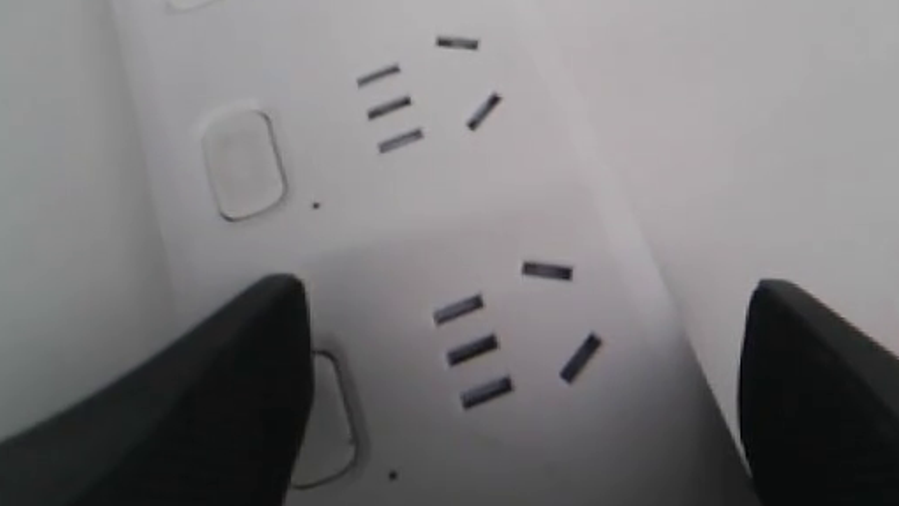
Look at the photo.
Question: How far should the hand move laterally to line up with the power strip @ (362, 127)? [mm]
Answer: Left: 25 mm.

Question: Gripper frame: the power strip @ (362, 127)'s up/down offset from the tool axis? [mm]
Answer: Up: 28 mm.

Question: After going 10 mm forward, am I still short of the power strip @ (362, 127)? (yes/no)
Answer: Yes.

